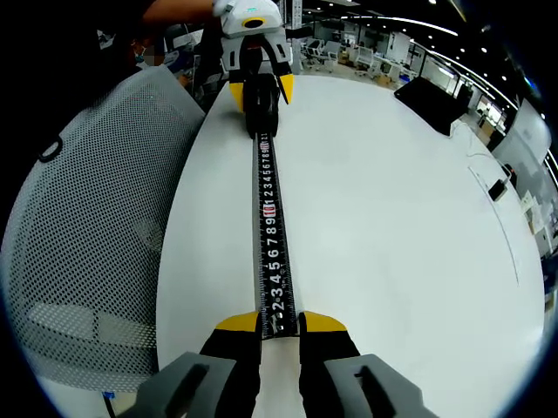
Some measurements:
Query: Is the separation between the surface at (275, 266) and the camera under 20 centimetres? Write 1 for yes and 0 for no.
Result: 1
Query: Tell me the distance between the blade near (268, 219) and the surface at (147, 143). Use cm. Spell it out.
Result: twenty-one centimetres
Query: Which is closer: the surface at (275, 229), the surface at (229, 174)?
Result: the surface at (275, 229)
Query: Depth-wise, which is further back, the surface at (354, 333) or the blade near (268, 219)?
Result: the blade near (268, 219)
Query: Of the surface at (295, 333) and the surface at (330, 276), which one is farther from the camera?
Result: the surface at (330, 276)
